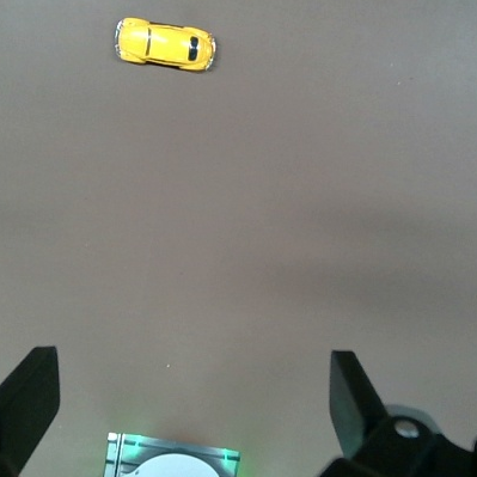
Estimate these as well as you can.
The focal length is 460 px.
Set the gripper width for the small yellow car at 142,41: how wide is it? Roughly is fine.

Roughly 4 cm

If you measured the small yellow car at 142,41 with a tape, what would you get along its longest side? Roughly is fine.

Roughly 11 cm

